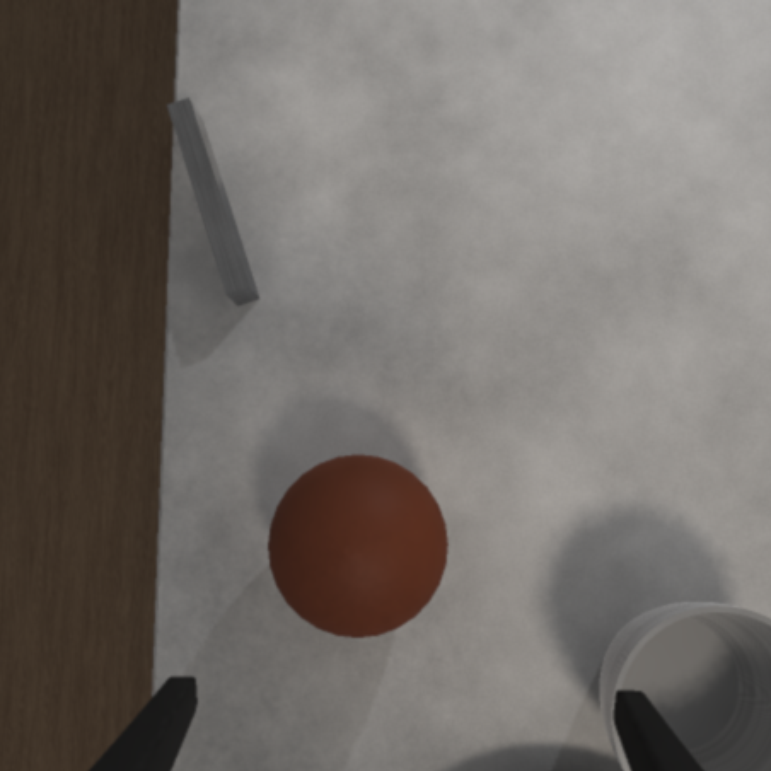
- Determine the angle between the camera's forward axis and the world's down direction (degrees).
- About 10 deg
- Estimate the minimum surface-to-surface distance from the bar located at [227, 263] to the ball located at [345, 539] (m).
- About 0.082 meters
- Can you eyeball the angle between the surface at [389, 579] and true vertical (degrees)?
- About 61 deg
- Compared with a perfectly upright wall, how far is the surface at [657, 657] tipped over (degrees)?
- About 90 deg
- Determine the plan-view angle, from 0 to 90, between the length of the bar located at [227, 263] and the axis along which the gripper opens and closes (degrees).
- About 70 deg
